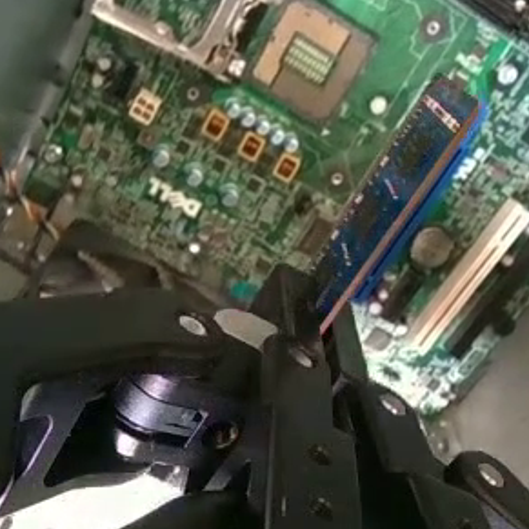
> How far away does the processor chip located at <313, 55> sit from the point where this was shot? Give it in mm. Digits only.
307
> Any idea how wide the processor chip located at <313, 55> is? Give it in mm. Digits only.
40
